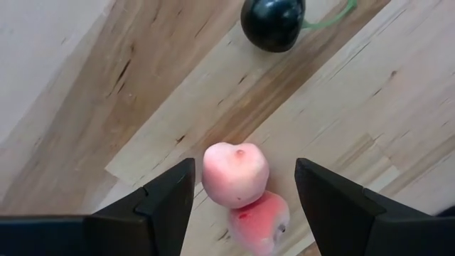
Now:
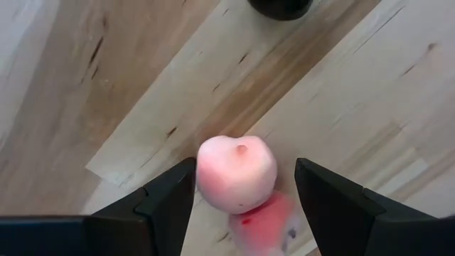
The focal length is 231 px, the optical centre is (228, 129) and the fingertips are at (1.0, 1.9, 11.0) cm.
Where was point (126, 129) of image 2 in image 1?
[143, 135]
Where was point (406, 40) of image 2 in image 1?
[373, 68]
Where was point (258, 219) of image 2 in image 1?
[253, 214]
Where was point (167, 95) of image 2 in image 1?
[179, 107]
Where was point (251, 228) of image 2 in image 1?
[247, 222]
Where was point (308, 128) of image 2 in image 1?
[296, 137]
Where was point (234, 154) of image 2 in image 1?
[234, 157]
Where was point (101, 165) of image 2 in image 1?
[118, 166]
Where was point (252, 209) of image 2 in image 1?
[248, 204]
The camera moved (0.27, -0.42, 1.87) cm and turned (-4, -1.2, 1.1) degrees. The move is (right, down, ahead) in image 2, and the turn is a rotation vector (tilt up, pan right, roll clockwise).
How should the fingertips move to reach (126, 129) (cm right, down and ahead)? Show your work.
Same point in image 1: (143, 135)
Lens distortion: small
With the camera's turn undone = (143, 135) rotated by (4, 1.2, -1.1) degrees = (148, 120)
Disparity in x = 148 - 126 = 22 px
Pixels from centre = 148 - 228 = -80 px
Depth = (focal length * move right - pixels from centre * move ahead) / disparity = (231 * 0.27 - (-80) * 1.87) / 22 = (62.37 - (-149.6)) / 22 = 211.97 / 22 = 9.6 cm
Right of the camera = (x - centre x) * depth / focal length = (126 - 228) * 9.6 / 231 = -4.2 cm
Down from the camera = (y - centre y) * depth / focal length = (129 - 129) * 9.6 / 231 = 0.0 cm
From the fingertips = (right, down, depth) - fingertips = (-4.2, 0.0, 9.6) - (1.0, 1.9, 11.0) = (-5.2, -1.9, -1.4) cm
Would the fingertips close on that exact spot? no
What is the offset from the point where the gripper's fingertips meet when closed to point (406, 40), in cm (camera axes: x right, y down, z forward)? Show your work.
Same point in image 1: (373, 68)
Lens distortion: small
With the camera's turn undone = (373, 68) rotated by (4, 1.2, -1.1) degrees = (382, 46)
Disparity in x = 382 - 406 = -24 px
Pixels from centre = 382 - 228 = 154 px
Depth = (focal length * move right - pixels from centre * move ahead) / disparity = (231 * 0.27 - 154 * 1.87) / (-24) = (62.37 - 287.98) / (-24) = -225.61 / (-24) = 9.4 cm
Right of the camera = (x - centre x) * depth / focal length = (406 - 228) * 9.4 / 231 = 7.2 cm
Down from the camera = (y - centre y) * depth / focal length = (40 - 129) * 9.4 / 231 = -3.6 cm
From the fingertips = (right, down, depth) - fingertips = (7.2, -3.6, 9.4) - (1.0, 1.9, 11.0) = (6.2, -5.5, -1.6) cm
Would the fingertips close on that exact spot? no
